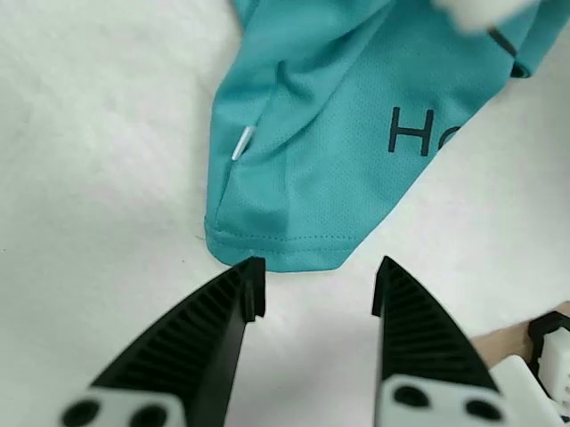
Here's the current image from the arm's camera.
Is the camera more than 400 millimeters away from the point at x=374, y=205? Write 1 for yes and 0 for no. 0
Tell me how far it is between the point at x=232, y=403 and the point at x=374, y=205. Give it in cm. Straight line: 14.4 centimeters.
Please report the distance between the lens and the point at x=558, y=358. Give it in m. About 0.189 meters from the camera.
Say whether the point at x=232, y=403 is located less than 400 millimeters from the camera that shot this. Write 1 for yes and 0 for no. 1
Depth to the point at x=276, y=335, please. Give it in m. Estimated at 0.216 meters.
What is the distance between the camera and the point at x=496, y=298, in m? Depth: 0.197 meters.
